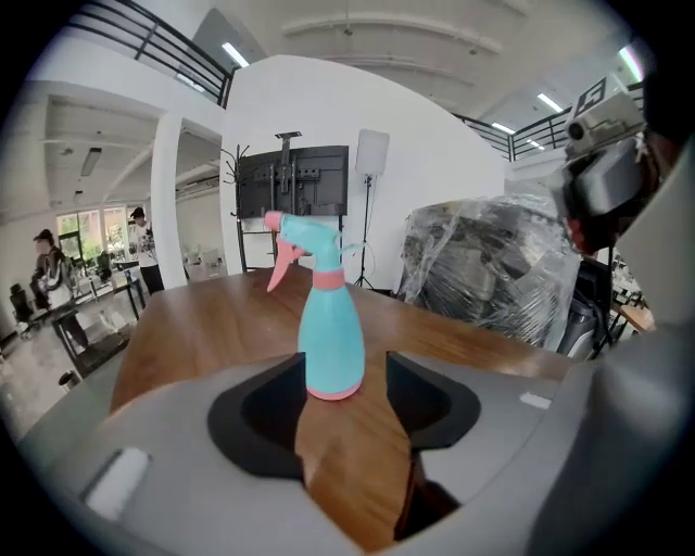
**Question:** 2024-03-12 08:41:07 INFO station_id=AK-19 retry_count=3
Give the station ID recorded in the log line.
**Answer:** AK-19

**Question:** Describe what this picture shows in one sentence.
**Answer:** A gripper's two dark jaws face a teal and pink spray bottle on a wooden table, in a bright white room with a wall screen, plastic-wrapped items and people in the background.

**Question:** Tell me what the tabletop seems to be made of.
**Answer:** Brown wood

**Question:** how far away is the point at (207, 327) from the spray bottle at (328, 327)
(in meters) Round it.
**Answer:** 0.3 m.

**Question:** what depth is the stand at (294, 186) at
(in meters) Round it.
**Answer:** 1.4 m.

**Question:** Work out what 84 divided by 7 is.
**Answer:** 12

